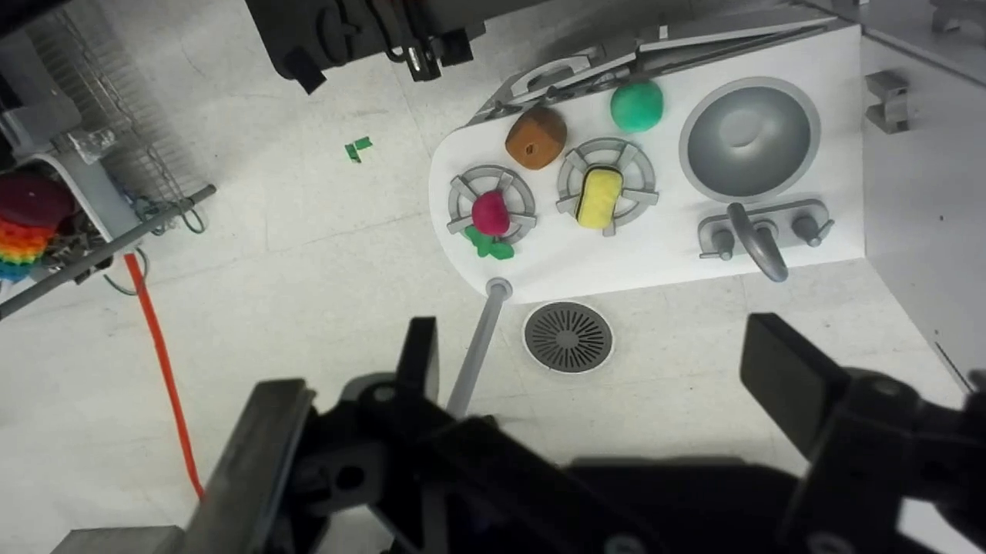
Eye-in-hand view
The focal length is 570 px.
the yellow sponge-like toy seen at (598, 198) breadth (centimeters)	5.1
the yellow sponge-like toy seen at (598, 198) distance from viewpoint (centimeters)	75.8
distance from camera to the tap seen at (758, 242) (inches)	24.4
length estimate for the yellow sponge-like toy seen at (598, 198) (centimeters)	8.3
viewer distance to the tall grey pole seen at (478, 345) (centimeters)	83.6
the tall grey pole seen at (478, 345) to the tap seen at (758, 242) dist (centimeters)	40.5
